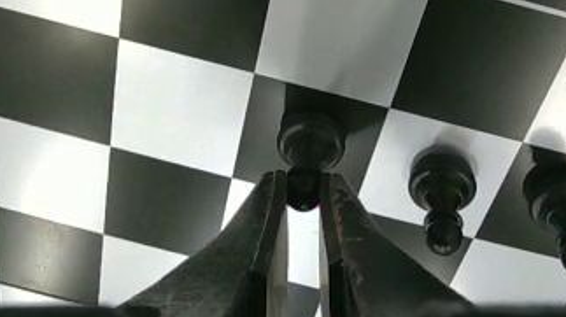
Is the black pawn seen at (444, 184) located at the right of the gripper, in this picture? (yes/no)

yes

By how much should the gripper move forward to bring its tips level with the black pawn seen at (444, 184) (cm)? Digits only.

0.5

